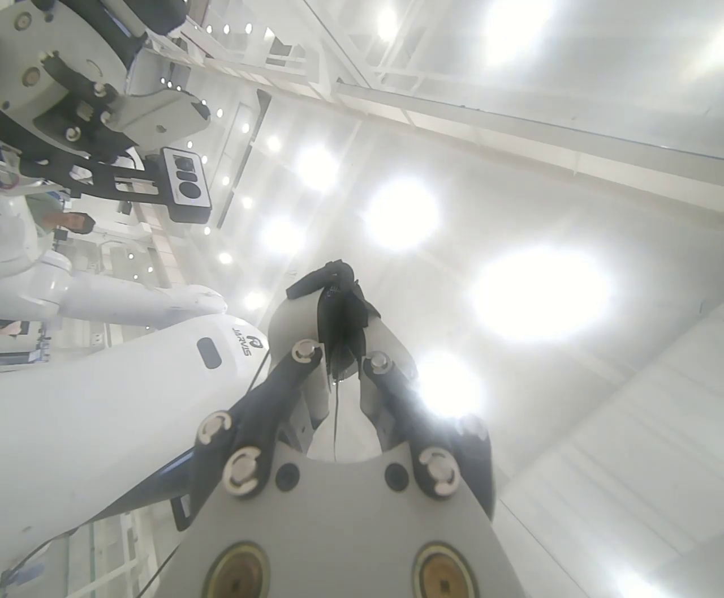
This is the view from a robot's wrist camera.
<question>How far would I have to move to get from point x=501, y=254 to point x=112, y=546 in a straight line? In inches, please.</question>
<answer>About 218.8in apart.</answer>
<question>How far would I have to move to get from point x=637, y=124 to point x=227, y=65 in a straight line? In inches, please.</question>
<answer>About 268.8in apart.</answer>
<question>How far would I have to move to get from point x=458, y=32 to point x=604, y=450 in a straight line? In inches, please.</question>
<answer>About 224.5in apart.</answer>
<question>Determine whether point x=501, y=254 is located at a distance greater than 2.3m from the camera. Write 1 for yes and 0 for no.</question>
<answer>1</answer>
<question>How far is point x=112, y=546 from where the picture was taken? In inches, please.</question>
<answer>It's about 100.1in away.</answer>
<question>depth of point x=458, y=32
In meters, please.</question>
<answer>Estimated at 3.449m.</answer>
